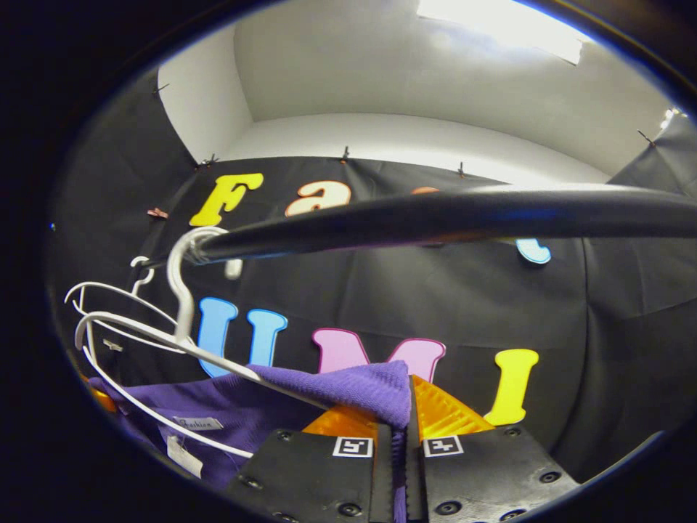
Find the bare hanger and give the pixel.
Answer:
(113, 294)

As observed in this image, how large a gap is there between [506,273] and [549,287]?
180 millimetres

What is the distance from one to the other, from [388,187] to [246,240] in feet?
2.61

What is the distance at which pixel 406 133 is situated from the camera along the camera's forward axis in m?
1.53

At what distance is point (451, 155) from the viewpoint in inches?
52.75

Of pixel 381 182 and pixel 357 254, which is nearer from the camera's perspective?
pixel 357 254

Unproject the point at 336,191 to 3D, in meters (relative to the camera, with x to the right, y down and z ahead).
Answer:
(-0.051, -0.285, 0.806)

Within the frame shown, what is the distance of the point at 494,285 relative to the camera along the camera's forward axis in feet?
1.88

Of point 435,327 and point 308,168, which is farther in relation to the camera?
point 308,168

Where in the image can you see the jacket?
(269,403)

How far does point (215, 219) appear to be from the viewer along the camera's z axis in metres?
0.79

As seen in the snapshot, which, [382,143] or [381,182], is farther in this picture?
[382,143]

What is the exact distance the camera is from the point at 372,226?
0.216ft

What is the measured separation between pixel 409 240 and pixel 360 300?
0.55 m

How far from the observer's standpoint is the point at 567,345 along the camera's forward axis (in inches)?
16.96

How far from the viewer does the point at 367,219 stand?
66 millimetres

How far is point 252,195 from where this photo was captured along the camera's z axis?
0.83 meters

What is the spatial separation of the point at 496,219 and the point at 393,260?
60.6 cm

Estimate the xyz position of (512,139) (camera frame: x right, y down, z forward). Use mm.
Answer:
(1404, -1299, 1429)

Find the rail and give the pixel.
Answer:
[465, 214]
